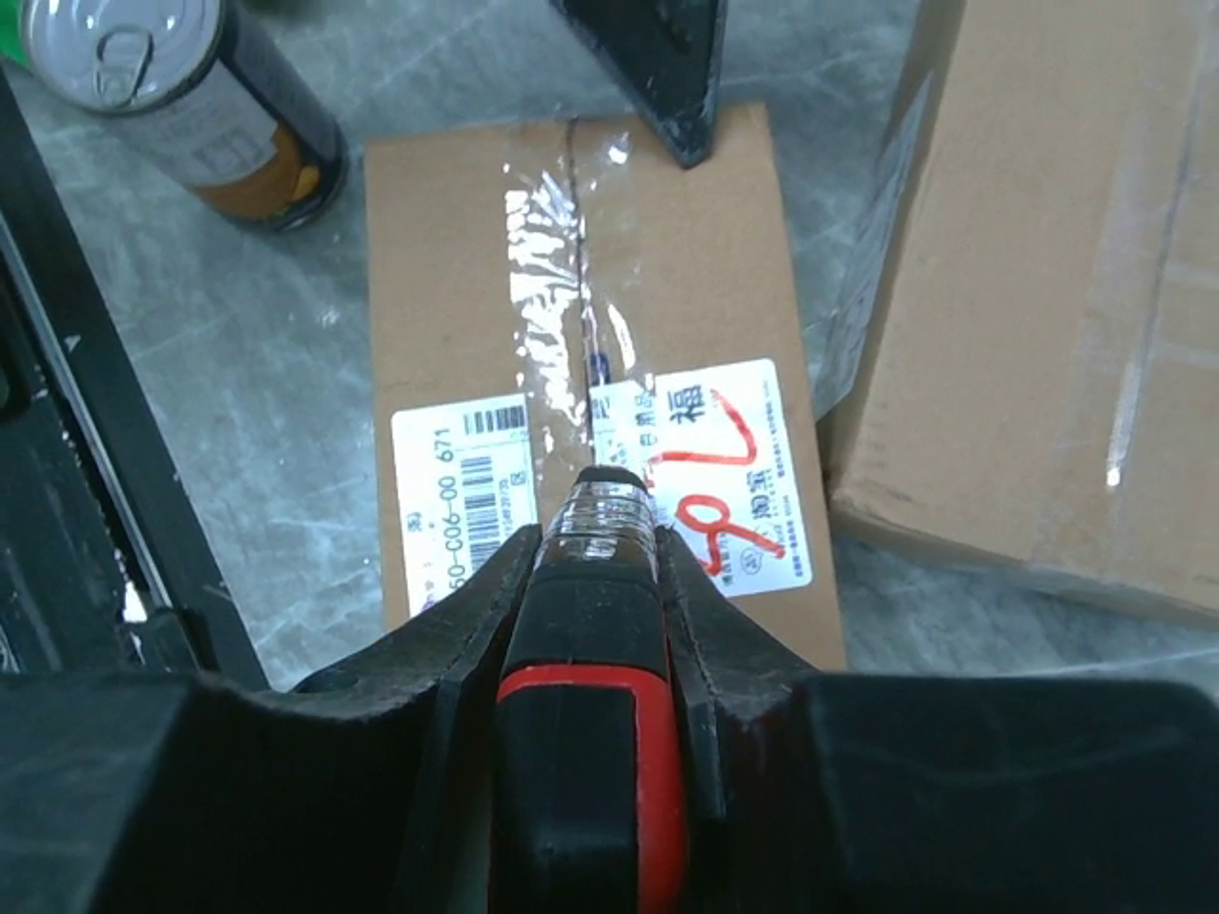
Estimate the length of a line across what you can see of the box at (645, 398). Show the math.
Real size ≈ 14.6 cm
Edge pixels: (376, 419), (808, 386)
Size in pixels = √((808 - 376)² + (419 - 386)²) = 433 px
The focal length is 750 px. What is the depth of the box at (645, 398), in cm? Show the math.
Depth = focal length · real size / size in pixels = 750 · 14.6 / 433 = 25.3 cm
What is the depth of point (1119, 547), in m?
0.23
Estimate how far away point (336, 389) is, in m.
0.35
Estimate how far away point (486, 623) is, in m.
0.10
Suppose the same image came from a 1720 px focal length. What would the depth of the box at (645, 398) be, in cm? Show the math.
Depth = focal length · real size / size in pixels = 1720 · 14.6 / 433 = 58.0 cm
